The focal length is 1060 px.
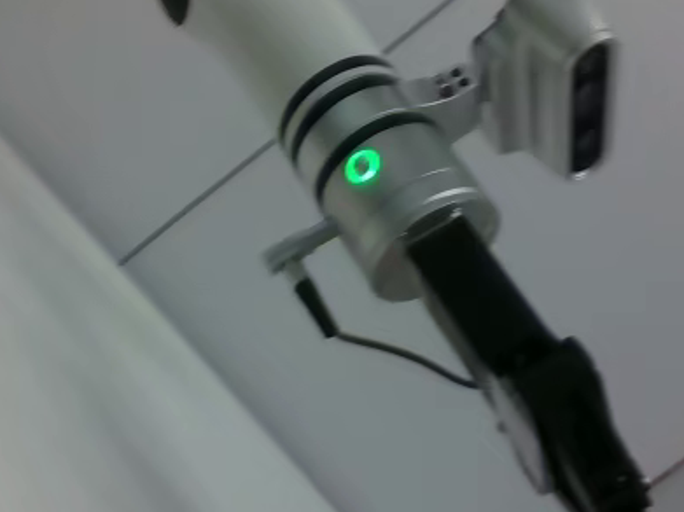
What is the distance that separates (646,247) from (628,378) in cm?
11.4

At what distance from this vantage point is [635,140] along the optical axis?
2.690 ft

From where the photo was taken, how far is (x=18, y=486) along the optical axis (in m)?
0.450

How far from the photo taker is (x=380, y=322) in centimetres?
84.6

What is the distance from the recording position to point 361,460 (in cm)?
87.9

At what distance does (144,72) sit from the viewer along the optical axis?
764mm

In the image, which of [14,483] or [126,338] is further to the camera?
[126,338]

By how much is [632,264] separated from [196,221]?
1.137ft

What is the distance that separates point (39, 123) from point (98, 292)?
0.445 feet

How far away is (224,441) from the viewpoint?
74.2 centimetres

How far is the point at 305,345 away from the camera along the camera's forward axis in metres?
0.841

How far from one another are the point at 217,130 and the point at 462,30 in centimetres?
19.2

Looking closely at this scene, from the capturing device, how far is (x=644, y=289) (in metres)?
0.860

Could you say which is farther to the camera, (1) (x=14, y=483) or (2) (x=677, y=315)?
(2) (x=677, y=315)

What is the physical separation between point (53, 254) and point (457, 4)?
33.5 cm

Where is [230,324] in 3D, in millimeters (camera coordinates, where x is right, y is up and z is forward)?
(-88, -54, 829)

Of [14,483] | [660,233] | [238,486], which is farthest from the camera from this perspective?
[660,233]

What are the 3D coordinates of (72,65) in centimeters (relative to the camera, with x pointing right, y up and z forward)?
(-19.1, 13.5, 75.7)

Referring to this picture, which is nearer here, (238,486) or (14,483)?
(14,483)

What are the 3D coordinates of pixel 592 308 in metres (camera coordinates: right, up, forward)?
(0.202, -0.043, 0.860)

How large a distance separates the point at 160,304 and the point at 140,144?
0.418 feet

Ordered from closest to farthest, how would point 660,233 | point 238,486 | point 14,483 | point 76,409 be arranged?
point 14,483
point 76,409
point 238,486
point 660,233

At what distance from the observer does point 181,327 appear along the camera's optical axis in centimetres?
82.8
